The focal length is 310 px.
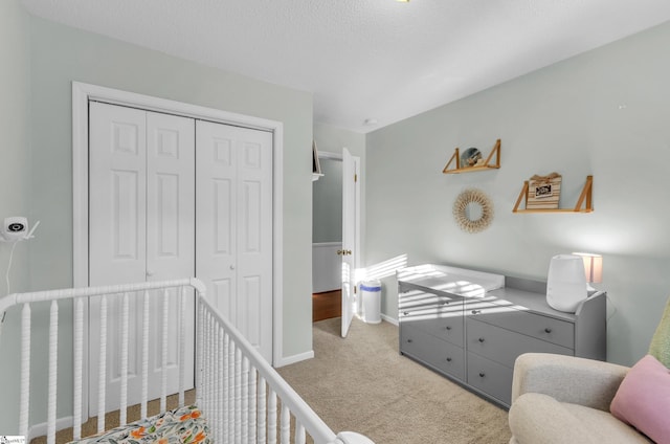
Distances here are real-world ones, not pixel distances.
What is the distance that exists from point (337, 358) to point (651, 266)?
229cm

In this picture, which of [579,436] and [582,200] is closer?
[579,436]

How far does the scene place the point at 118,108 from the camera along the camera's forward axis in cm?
199

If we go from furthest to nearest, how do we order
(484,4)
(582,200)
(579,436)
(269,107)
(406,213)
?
(406,213) > (269,107) > (582,200) > (484,4) > (579,436)

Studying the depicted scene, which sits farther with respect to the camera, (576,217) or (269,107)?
(269,107)

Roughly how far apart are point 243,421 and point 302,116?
2.29 m

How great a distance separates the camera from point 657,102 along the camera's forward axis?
181cm

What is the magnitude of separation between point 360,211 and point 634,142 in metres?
2.64

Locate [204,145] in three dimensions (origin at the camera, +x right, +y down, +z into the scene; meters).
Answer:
(-0.97, -0.57, 2.30)

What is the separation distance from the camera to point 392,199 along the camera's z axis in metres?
3.67

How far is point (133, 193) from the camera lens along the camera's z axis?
2033 mm

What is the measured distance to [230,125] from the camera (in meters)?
2.42

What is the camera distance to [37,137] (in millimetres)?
1762

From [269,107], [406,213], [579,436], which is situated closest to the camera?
[579,436]

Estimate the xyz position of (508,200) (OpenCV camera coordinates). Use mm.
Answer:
(1429, -177, 2553)

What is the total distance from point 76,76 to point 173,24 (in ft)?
2.19

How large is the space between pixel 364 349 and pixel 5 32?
3.14m

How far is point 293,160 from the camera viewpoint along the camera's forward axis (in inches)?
106

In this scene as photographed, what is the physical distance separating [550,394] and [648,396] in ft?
1.10

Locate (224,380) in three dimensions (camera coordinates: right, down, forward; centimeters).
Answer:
(-44, 63, 123)

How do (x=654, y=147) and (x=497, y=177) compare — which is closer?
(x=654, y=147)

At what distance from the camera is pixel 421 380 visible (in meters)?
2.41

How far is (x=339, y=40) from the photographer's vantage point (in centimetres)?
197
